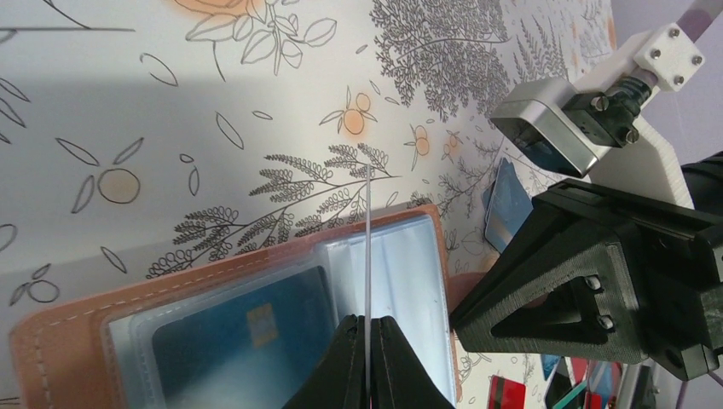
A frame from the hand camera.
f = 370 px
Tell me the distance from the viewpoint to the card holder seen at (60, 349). Maybe 3.0 inches.
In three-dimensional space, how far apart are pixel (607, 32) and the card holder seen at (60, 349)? Approximately 25.9 inches.
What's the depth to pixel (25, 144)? About 3.2 inches.
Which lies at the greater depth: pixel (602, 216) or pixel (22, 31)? I think pixel (602, 216).
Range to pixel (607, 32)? 20.3 inches.
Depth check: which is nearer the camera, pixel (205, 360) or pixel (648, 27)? Looks like pixel (205, 360).
